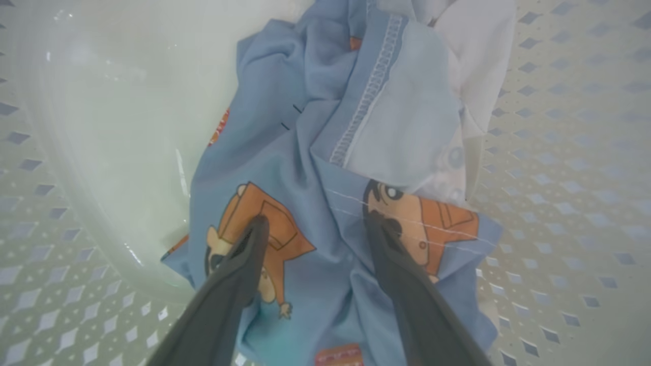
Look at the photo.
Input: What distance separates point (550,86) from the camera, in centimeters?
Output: About 11 centimeters.
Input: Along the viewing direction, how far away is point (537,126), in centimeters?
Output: About 12 centimeters.
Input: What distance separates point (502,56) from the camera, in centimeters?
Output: About 12 centimeters.
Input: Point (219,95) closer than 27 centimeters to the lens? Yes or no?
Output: Yes.
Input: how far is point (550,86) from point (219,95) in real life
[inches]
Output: About 6 inches.
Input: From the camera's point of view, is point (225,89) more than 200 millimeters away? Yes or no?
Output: No.
